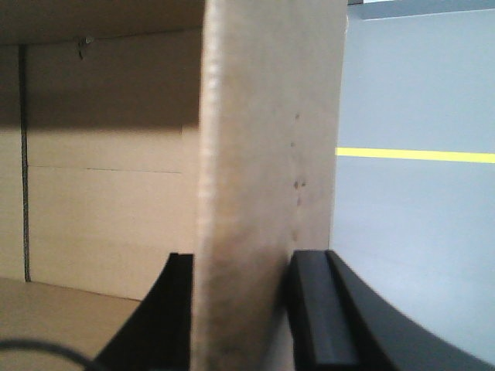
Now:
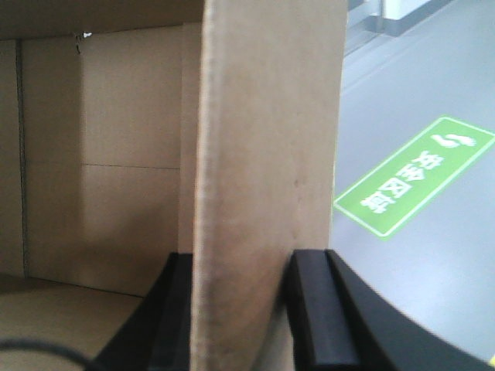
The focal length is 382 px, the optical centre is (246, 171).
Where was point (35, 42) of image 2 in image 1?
[40, 48]
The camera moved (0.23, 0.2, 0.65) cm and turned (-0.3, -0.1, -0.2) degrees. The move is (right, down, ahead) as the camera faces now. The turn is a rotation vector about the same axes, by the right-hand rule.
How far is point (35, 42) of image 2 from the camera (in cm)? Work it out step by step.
In image 1: (40, 48)
Lens distortion: small
With the camera's turn undone = (40, 48) rotated by (0.3, 0.1, 0.2) degrees = (41, 45)
Disparity in x = 41 - 35 = 6 px, too small to triangulate
Depth ≈ 39.4 cm
